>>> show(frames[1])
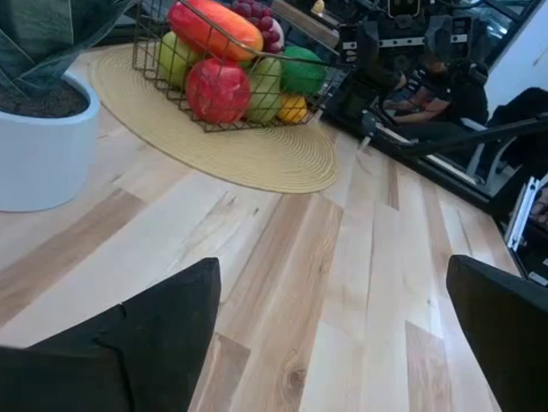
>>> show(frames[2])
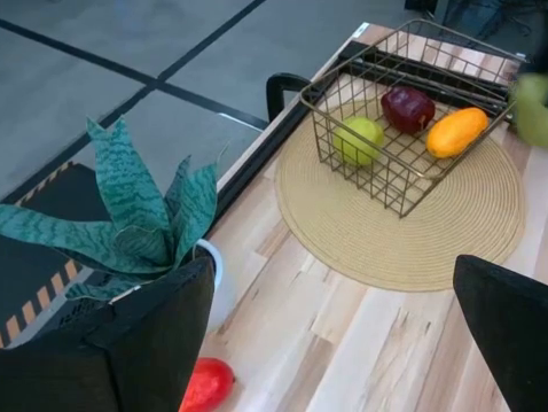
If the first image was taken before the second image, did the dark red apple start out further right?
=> no
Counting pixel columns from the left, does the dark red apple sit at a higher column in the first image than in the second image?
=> no
